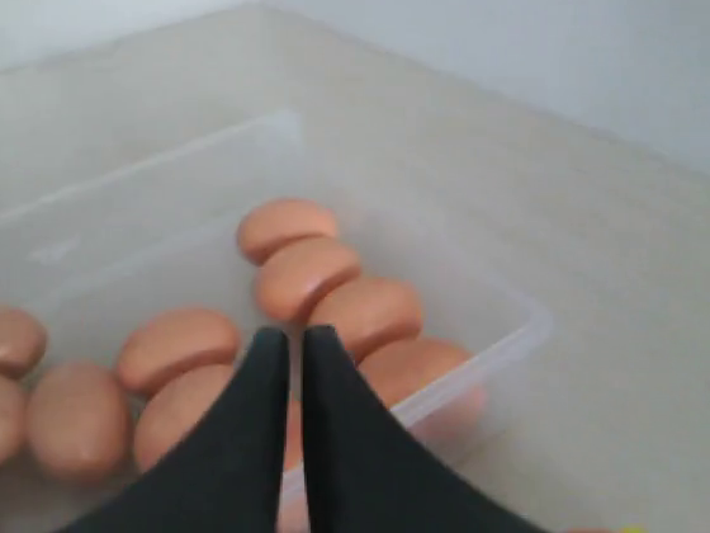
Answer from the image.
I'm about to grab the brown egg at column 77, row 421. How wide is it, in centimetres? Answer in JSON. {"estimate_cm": 4.4}
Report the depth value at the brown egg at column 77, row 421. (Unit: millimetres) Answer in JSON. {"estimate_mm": 264}
